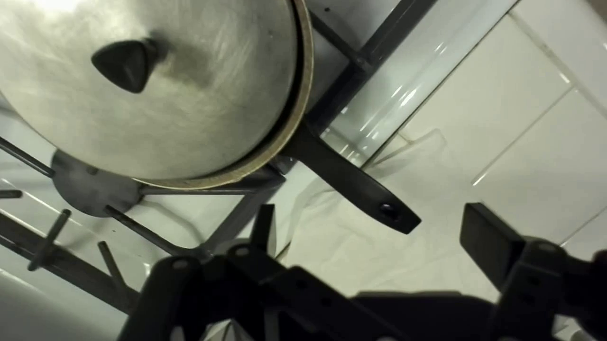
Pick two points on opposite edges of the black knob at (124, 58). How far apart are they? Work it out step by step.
Actual size ~ 1.9 cm
Edge pixels: (112, 83), (133, 41)
Size in the image = sqrt((133 - 112)**2 + (83 - 41)**2) = 47 px
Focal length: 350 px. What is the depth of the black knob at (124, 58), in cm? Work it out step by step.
Distance from the camera = focal length * actual size / size in the image = 350 * 1.9 / 47 = 14.1 cm
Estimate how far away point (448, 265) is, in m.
0.334
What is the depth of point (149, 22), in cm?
16.1
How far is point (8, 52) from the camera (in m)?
0.161
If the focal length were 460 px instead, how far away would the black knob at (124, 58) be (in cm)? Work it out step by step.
Distance from the camera = focal length * actual size / size in the image = 460 * 1.9 / 47 = 18.6 cm
